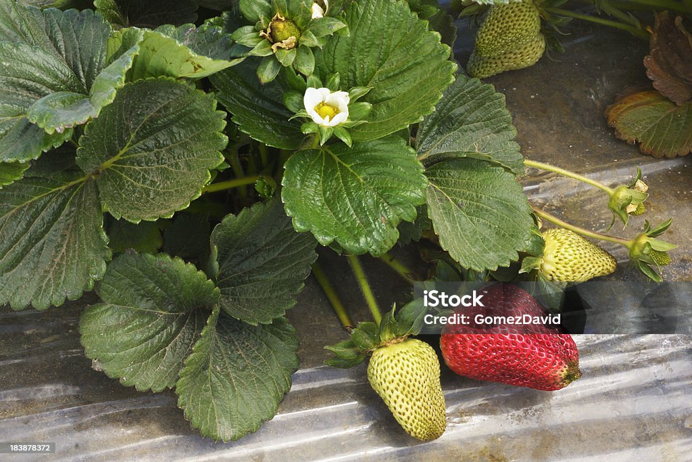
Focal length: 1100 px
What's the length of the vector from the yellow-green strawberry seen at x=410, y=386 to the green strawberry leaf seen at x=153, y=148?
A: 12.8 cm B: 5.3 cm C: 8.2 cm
A
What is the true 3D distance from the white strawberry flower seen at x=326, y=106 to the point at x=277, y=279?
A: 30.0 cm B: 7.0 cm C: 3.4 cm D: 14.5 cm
B
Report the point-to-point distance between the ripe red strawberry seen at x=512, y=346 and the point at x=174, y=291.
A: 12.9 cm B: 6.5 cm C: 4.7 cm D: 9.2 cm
A
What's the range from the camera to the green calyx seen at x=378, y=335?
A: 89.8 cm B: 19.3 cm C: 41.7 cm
C
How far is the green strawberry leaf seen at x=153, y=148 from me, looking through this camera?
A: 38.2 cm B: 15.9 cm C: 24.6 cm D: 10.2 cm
A
